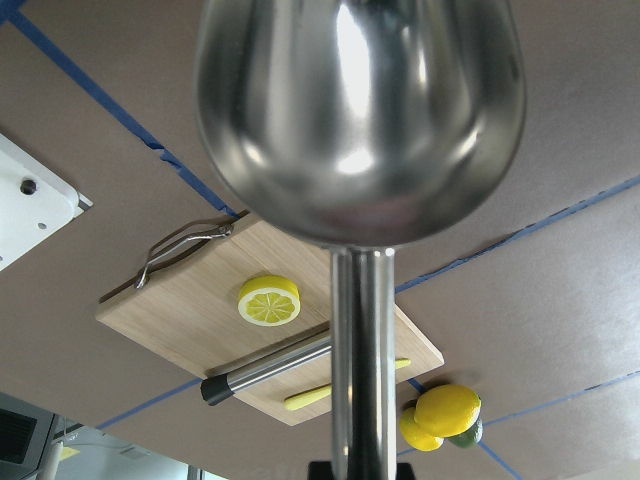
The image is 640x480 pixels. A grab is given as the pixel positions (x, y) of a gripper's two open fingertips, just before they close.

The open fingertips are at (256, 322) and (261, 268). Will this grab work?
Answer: Yes

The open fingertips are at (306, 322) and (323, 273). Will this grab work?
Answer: No

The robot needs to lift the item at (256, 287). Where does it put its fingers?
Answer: [[227, 298], [310, 296]]

